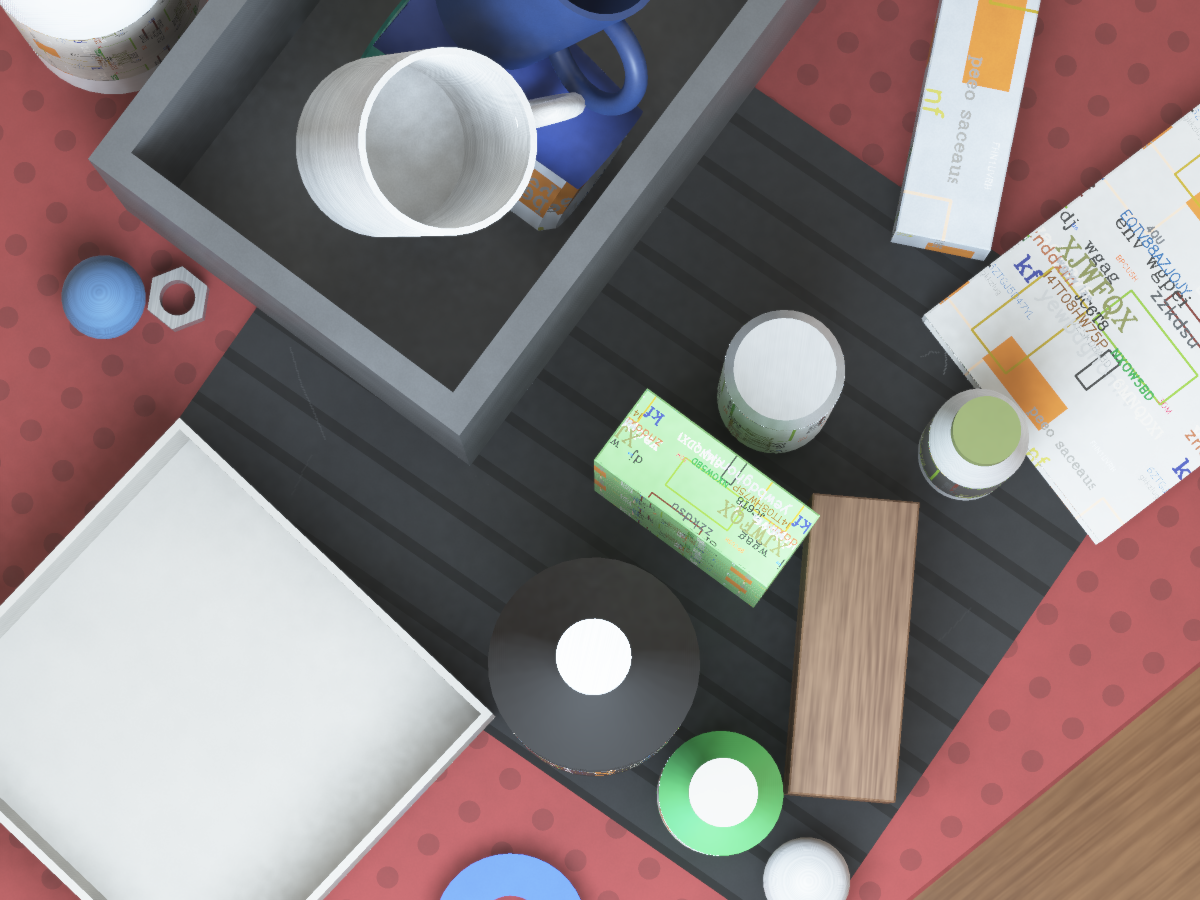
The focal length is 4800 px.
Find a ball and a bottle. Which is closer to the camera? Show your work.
Ball: at (103, 297), depth: about 219.9 cm
Bottle: at (594, 665), depth: about 191.2 cm
Comparison: 191.2 < 219.9
Answer: bottle
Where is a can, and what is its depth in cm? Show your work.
Pixel: (780, 381)
Edges: (726, 355), (832, 407)
Apparent span = sqrt((832 - 726)^2 + (407 - 355)^2) = 118 px
True span: about 5.2 cm
Depth = focal length * true span / apparent span = 4800 * 5.2 / 118 = 211.5 cm
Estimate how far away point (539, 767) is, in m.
2.22
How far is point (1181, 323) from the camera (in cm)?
221.3
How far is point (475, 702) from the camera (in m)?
2.16
